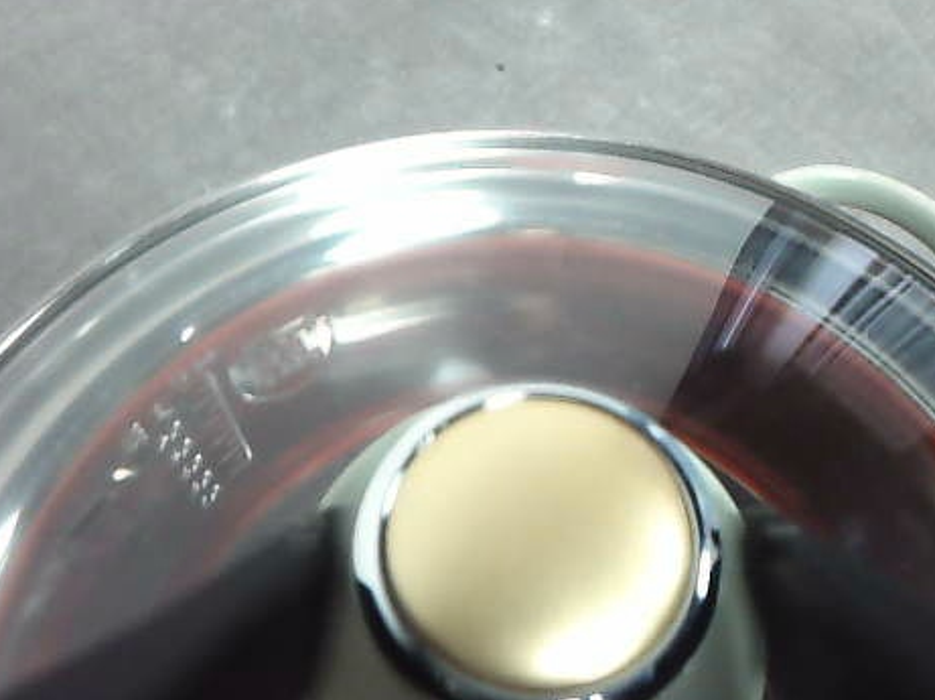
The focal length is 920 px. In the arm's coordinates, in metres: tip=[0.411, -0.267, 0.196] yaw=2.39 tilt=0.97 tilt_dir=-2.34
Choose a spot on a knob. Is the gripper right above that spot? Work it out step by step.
Knob: pixel (540, 554)
Going straight down, the gripper lands at: (541, 534)
Gap right in the picture ≈ 0.000 m
Gap up in the picture ≈ -0.008 m
Picture right, in the arm's axes = (cos(yaw), sin(yaw)) = (cos(2.39), sin(2.39)) = (-0.731, 0.683)
Picture up, in the arm's axes = (-sin(yaw), cos(yaw)) = (-0.683, -0.731)
Move = gap right · picture right + gap up · picture up = 0.000 · (-0.731, 0.683) + (-0.008) · (-0.683, -0.731) = (0.005, 0.006) m
New position = tip + move = (0.411, -0.267) + (0.005, 0.006) = (0.416, -0.261) m
Length of the move = √(0.005² + 0.006²) = 0.008 m
Lined up (within 0.02 m)? 0.008 < 0.02, so yes
